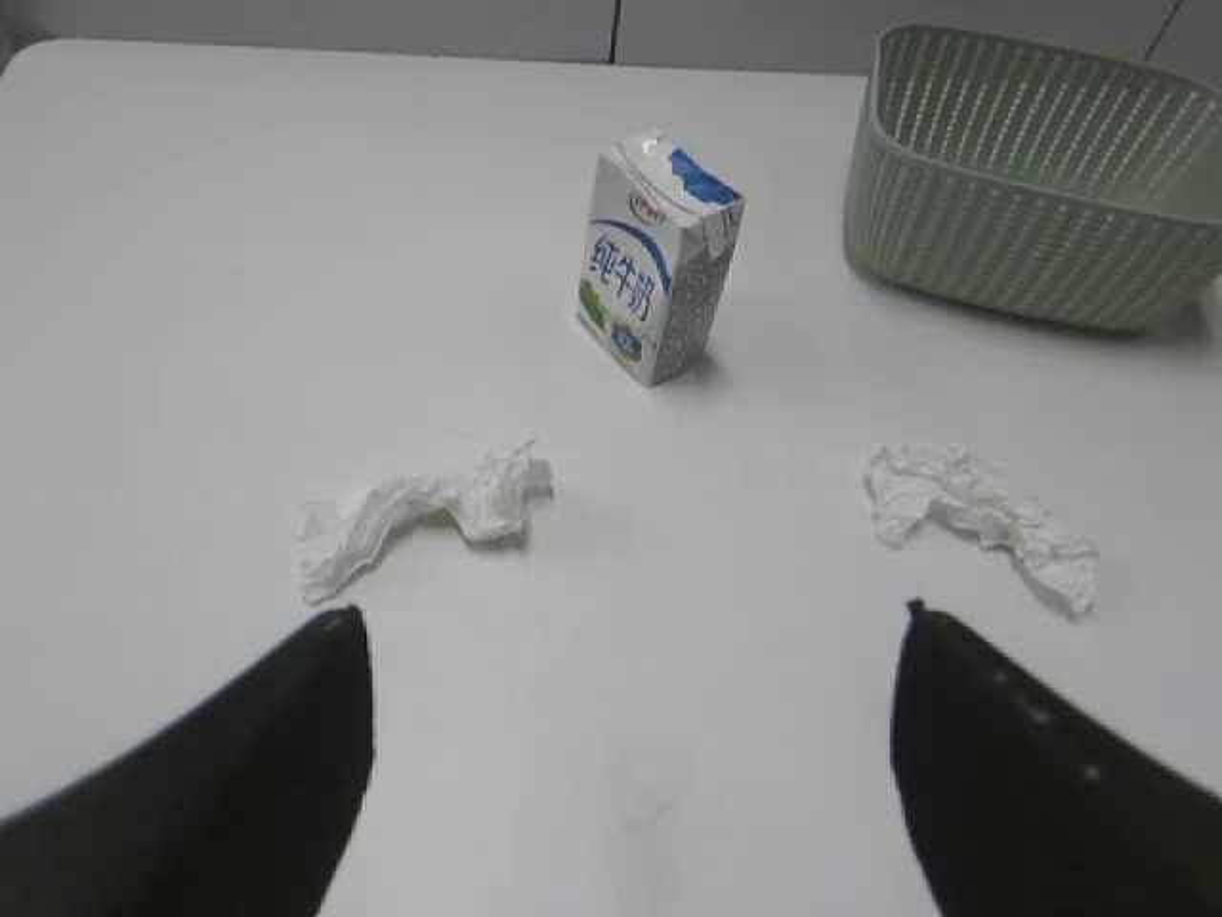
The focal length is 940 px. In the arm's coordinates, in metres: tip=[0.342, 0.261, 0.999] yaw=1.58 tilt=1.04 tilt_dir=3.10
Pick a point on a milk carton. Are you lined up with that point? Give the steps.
Milk carton: at (653, 258)
Going straight down, the gripper lands: below the image
Error right in the image ≈ 0.027 m
Error up in the image ≈ 0.265 m
Image right, in the arm's axes = (cos(yaw), sin(yaw)) = (cos(1.58), sin(1.58)) = (-0.009, 1.000)
Image up, in the arm's axes = (-sin(yaw), cos(yaw)) = (-1.000, -0.009)
Move = error right · image right + error up · image up = 0.027 · (-0.009, 1.000) + 0.265 · (-1.000, -0.009) = (-0.265, 0.025) m
New position = tip + move = (0.342, 0.261) + (-0.265, 0.025) = (0.077, 0.286) m
Length of the move = √((-0.265)² + 0.025²) = 0.266 m
Lined up (within 0.02 m)? 0.266 ≥ 0.02, so no
